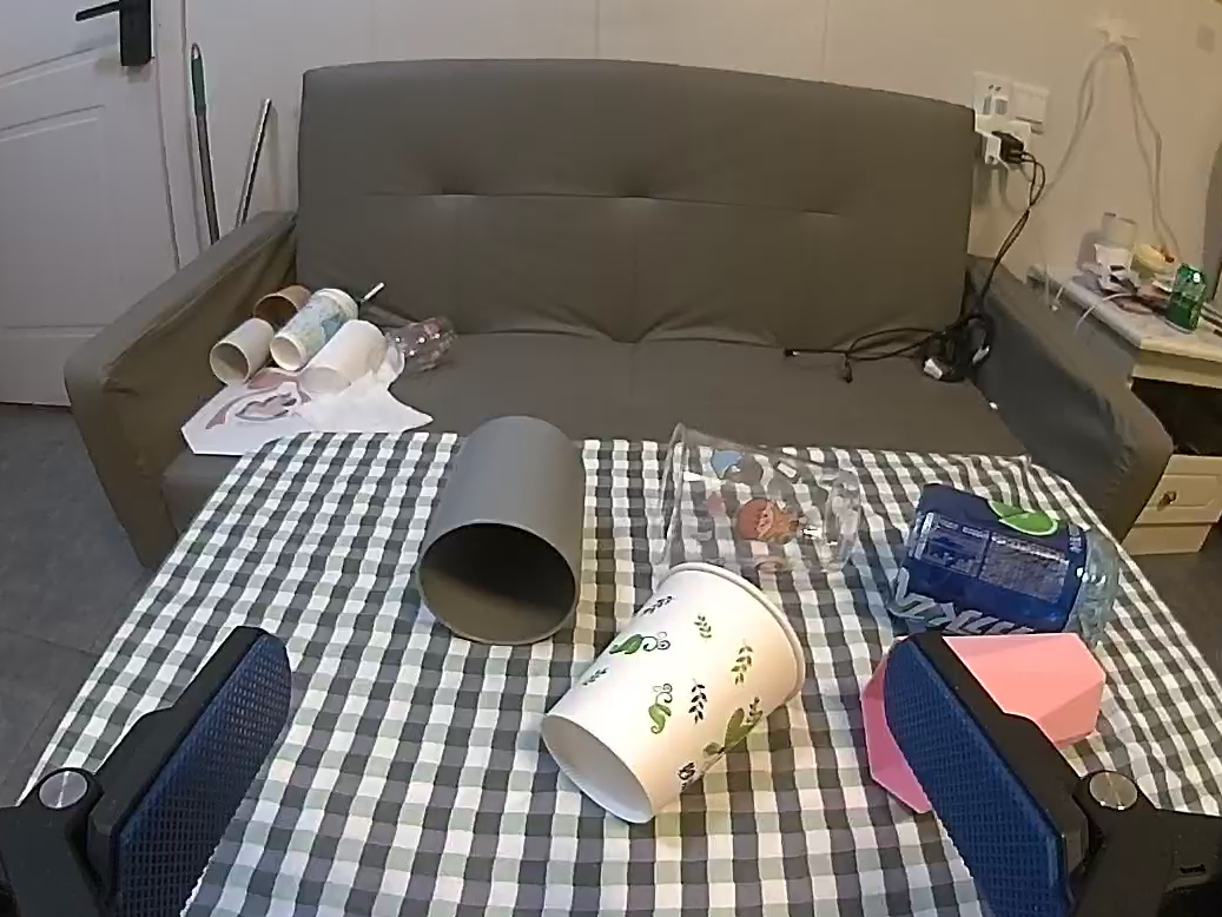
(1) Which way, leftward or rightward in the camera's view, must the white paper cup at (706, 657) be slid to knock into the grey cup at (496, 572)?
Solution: leftward
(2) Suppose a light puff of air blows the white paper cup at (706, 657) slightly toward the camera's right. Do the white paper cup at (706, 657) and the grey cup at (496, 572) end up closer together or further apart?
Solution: further apart
